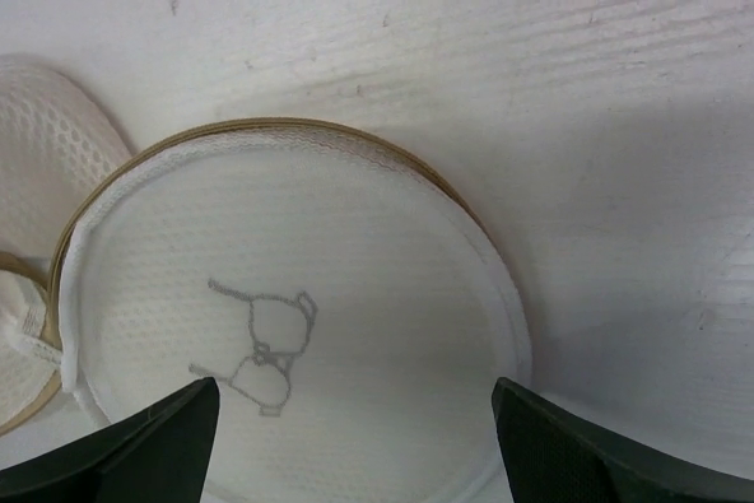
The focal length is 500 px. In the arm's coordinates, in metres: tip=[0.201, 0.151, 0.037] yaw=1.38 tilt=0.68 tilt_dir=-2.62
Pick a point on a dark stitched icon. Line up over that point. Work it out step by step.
Dark stitched icon: pixel (260, 378)
Where the gripper would land: (373, 354)
Offset right in the picture ≈ -0.041 m
Offset up in the picture ≈ -0.016 m
Picture right, in the arm's axes = (cos(yaw), sin(yaw)) = (cos(1.38), sin(1.38)) = (0.190, 0.982)
Picture up, in the arm's axes = (-sin(yaw), cos(yaw)) = (-0.982, 0.190)
Move = offset right × picture right + offset up × picture up = -0.041 × (0.190, 0.982) + (-0.016) × (-0.982, 0.190) = (0.008, -0.043) m
New position = tip + move = (0.201, 0.151) + (0.008, -0.043) = (0.209, 0.108) m
Distance to move = √(0.008² + (-0.043)²) = 0.044 m
Lined up to begin with (within 0.02 m)? 0.044 ≥ 0.02, so no
